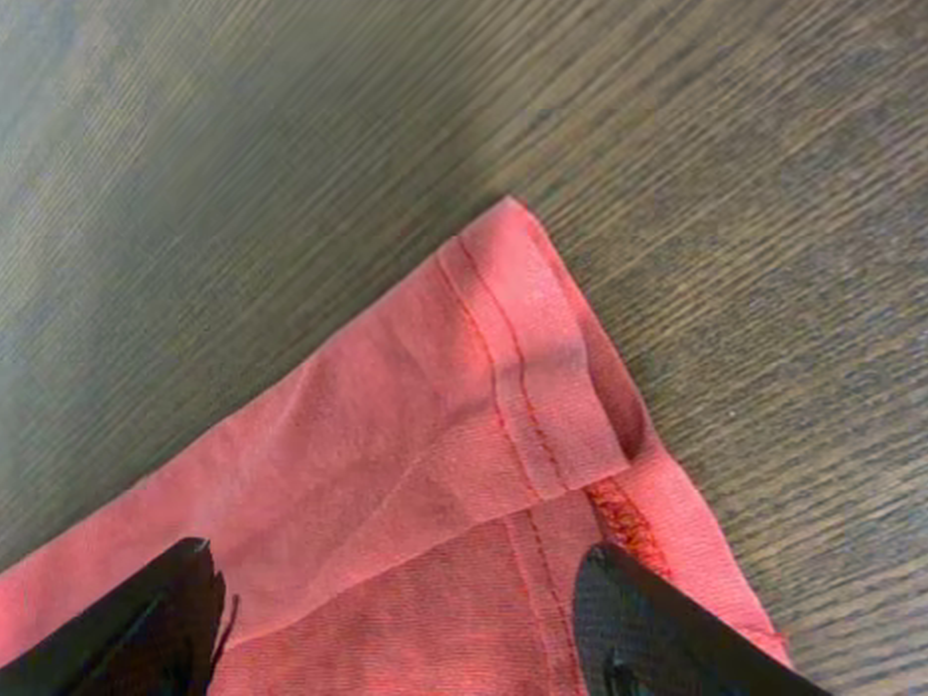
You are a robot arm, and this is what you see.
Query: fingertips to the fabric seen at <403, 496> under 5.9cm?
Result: Yes
